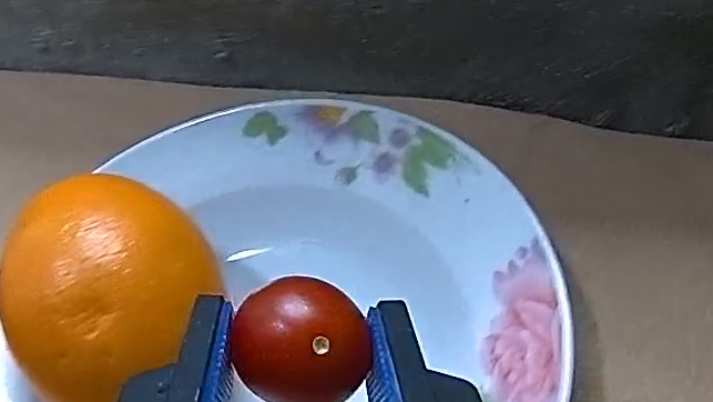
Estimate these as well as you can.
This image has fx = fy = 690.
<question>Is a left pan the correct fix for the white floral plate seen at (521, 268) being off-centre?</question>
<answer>No.</answer>
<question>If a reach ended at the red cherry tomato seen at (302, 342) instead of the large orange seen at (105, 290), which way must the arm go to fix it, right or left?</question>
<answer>Left.</answer>
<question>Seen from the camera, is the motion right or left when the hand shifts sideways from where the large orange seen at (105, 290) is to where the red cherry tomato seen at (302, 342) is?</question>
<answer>Right.</answer>
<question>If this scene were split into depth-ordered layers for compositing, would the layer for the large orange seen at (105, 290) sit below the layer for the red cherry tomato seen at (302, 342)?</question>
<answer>Yes.</answer>
